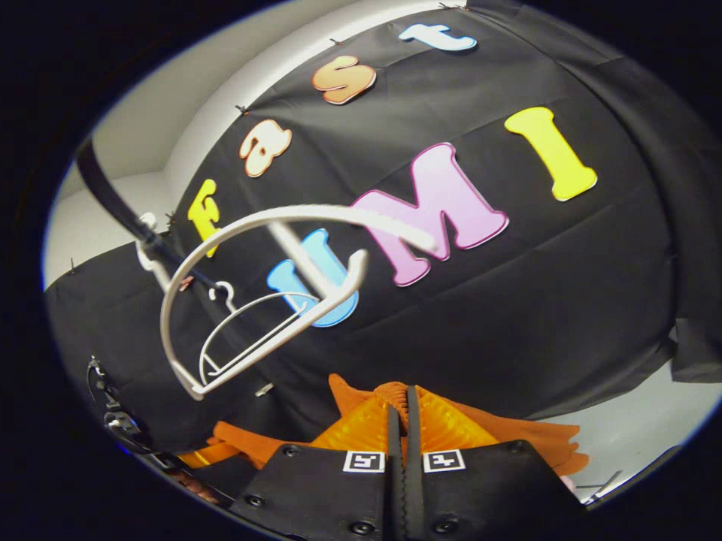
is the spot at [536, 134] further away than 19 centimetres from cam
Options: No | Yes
Yes

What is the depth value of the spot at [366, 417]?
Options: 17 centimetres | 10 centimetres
10 centimetres

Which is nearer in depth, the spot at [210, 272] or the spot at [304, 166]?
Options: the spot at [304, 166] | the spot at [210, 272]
the spot at [304, 166]

